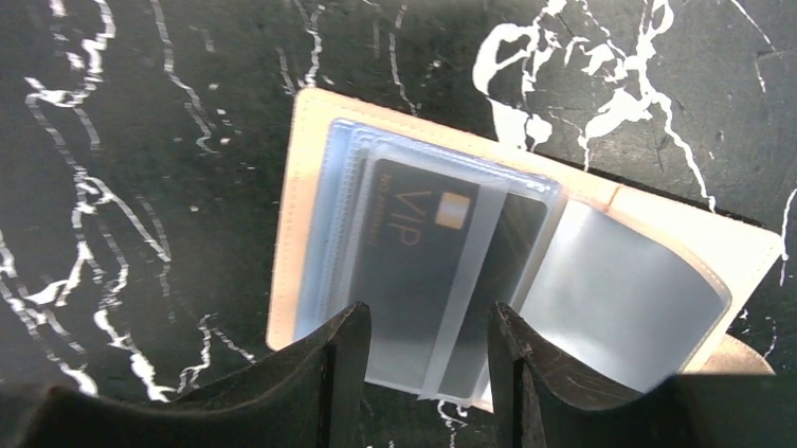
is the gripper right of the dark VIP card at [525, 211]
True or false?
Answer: false
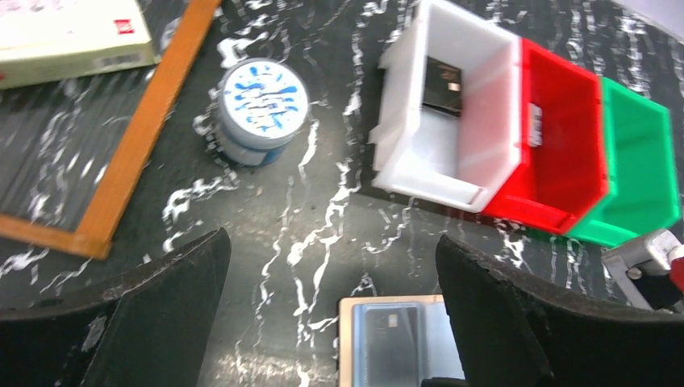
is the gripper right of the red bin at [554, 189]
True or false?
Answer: false
